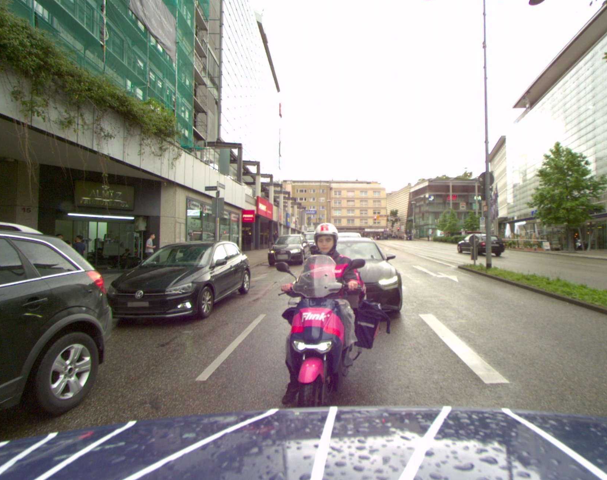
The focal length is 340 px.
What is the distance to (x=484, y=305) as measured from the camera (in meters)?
7.27

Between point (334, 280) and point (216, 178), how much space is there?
1742 cm

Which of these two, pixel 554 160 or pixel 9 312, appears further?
pixel 554 160

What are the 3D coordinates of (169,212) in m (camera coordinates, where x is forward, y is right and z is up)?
(15.42, -5.76, 1.18)

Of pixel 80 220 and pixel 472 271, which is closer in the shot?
pixel 472 271

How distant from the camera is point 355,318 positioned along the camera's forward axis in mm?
3182

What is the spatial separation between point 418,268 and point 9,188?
15.3m

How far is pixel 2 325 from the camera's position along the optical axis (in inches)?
110

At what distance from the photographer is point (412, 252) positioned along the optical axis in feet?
81.9

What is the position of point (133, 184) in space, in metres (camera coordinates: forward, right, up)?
(14.50, -6.86, 2.25)

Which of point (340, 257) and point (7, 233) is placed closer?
point (340, 257)

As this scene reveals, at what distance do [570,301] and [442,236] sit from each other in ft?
206

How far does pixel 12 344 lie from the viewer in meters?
2.82

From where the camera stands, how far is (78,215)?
44.9 feet

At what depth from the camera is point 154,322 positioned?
5.82 metres

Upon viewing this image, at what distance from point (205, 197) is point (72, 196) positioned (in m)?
6.39

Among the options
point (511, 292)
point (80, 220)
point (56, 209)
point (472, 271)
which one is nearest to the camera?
point (511, 292)

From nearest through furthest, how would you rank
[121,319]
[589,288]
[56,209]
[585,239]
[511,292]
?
1. [121,319]
2. [511,292]
3. [589,288]
4. [56,209]
5. [585,239]

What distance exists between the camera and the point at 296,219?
152ft

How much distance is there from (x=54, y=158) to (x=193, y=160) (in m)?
6.07

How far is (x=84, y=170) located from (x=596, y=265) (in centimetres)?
2354

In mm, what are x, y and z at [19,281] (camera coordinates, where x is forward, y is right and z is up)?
(3127, -2398, -358)

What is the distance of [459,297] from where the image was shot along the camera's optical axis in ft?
27.0
